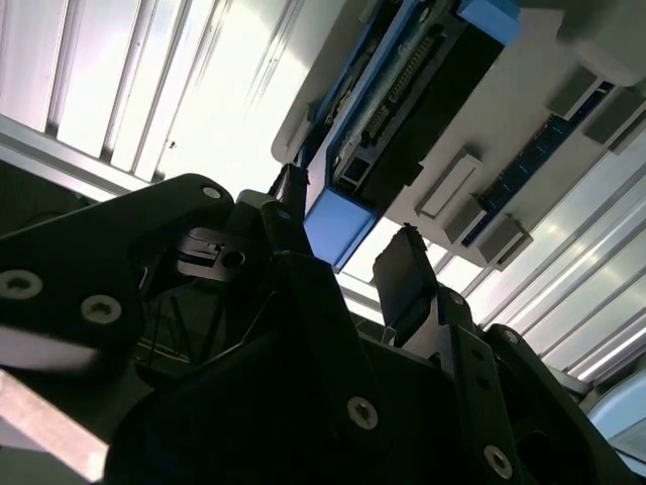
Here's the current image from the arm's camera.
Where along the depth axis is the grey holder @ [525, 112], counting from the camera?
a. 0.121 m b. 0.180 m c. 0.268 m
c.

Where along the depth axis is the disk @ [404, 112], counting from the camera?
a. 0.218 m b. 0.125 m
b.

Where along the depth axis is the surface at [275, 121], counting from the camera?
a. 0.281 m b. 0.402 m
a.

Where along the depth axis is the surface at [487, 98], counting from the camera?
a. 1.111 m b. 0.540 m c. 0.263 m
c.

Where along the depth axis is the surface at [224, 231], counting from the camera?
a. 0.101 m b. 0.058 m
a.

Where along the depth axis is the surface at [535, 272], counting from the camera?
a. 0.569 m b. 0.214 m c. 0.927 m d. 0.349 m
d.

